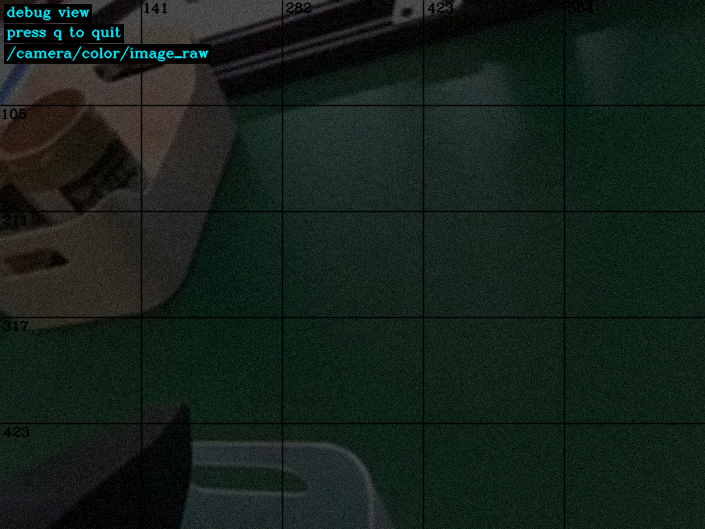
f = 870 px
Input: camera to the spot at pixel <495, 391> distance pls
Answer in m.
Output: It's 0.378 m away.
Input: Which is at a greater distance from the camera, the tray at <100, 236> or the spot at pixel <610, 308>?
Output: The tray at <100, 236>, I'd say.
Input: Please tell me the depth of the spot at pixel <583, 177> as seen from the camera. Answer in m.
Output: It's roughly 0.447 m from the lens.
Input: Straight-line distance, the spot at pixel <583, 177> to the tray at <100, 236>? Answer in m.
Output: 0.258 m or so.
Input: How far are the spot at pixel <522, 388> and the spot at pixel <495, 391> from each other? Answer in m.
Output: That's roughly 0.012 m.
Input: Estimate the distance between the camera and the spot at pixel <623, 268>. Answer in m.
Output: It's 0.397 m away.
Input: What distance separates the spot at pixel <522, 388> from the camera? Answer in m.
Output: 0.373 m, roughly.
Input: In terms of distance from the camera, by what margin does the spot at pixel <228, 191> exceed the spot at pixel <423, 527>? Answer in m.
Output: Estimated 0.224 m.
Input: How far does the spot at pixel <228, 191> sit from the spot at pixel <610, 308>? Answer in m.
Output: The distance is about 0.278 m.
